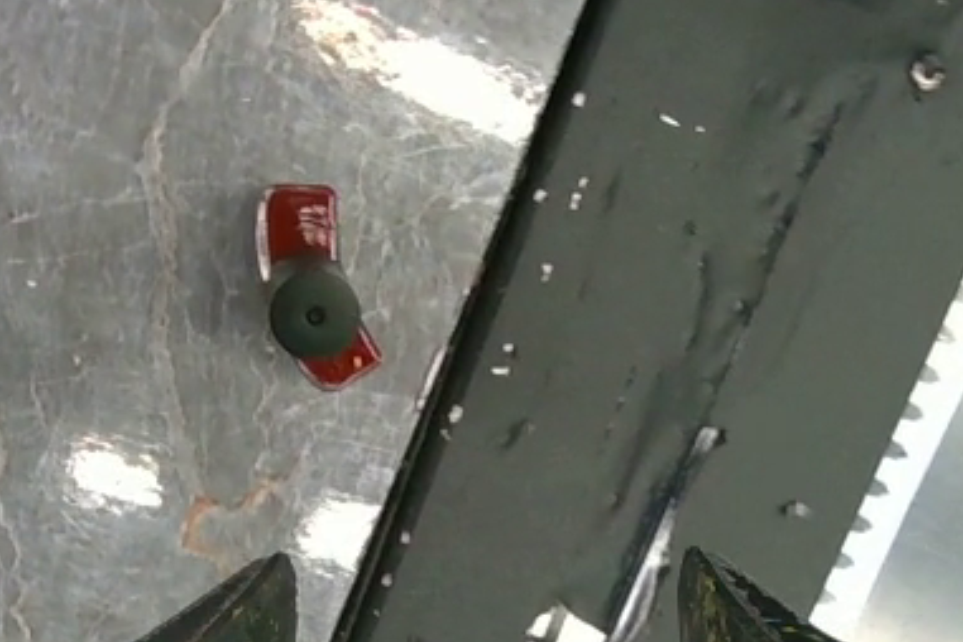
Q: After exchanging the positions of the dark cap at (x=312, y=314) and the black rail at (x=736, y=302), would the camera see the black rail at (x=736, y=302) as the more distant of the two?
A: No
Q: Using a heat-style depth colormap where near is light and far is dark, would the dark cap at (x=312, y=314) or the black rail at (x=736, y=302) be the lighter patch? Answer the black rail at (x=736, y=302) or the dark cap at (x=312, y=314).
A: The dark cap
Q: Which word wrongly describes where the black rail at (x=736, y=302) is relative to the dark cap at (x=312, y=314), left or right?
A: Left
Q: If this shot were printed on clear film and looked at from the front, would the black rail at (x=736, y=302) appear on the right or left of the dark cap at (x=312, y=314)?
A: Right
